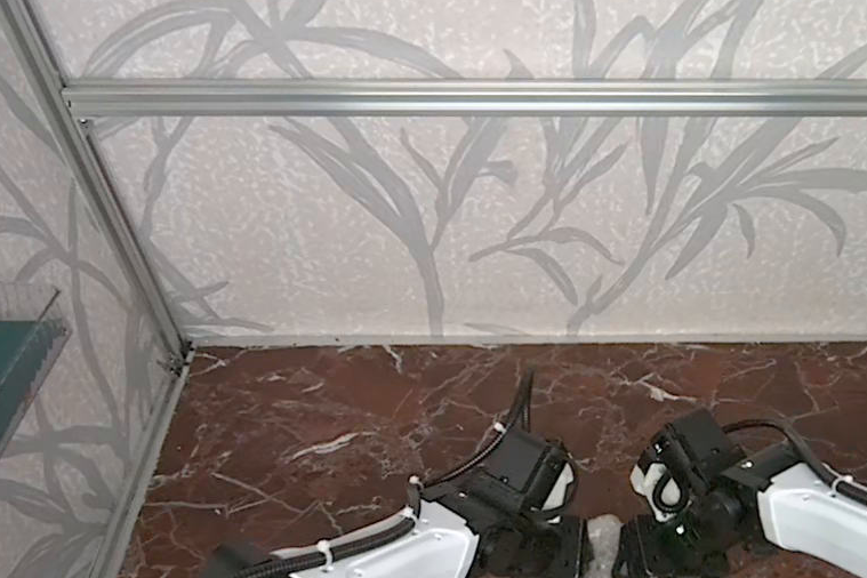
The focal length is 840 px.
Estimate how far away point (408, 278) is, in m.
1.19
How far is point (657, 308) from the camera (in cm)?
123.7
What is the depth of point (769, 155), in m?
1.05
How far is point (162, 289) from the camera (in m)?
1.18
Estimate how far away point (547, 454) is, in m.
0.76
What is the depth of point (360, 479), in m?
1.08
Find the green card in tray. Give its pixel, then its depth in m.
(2, 367), 0.700 m
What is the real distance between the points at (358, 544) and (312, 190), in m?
0.65
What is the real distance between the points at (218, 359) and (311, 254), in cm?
21.5
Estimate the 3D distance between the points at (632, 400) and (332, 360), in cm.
43.5
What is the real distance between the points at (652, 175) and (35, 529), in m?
0.84
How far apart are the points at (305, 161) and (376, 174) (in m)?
0.09
